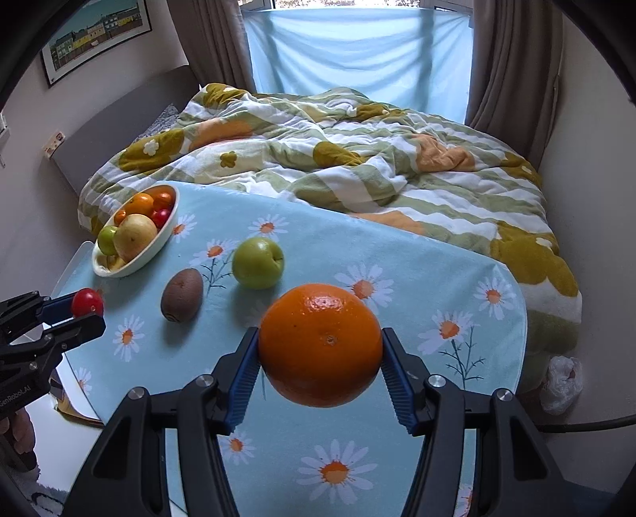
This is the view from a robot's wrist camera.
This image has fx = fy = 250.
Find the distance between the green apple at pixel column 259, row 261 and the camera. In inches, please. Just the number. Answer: 9
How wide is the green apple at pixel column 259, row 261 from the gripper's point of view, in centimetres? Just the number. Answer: 5
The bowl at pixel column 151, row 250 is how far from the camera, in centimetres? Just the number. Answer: 28
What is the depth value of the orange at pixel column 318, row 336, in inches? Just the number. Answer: 4
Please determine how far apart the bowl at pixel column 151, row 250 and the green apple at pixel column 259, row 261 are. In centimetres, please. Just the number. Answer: 19
